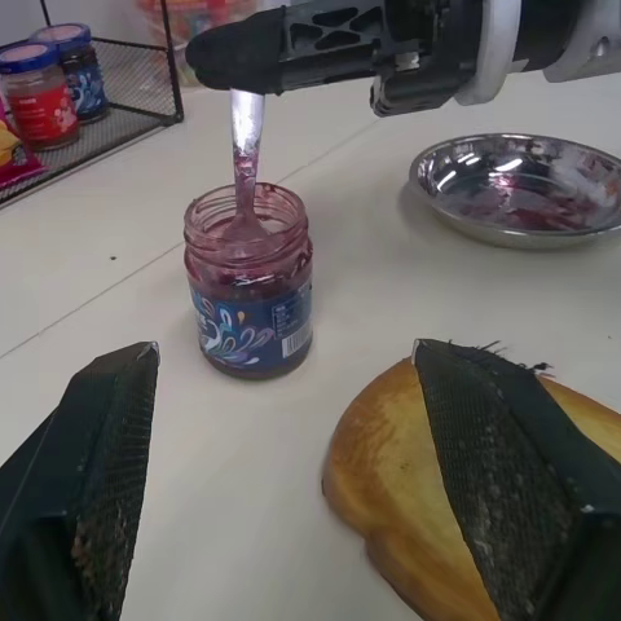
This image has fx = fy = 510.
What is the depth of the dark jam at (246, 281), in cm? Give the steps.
Actual size ≈ 5.2 cm
Endpoints: (189, 281), (311, 281)
Size in the image = 311 - 189 = 122 px
Depth = focal length * actual size / size in the image = 510 * 5.2 / 122 = 21.7 cm
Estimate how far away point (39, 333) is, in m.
0.28
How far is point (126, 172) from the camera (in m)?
0.43
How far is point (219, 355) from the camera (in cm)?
23.7
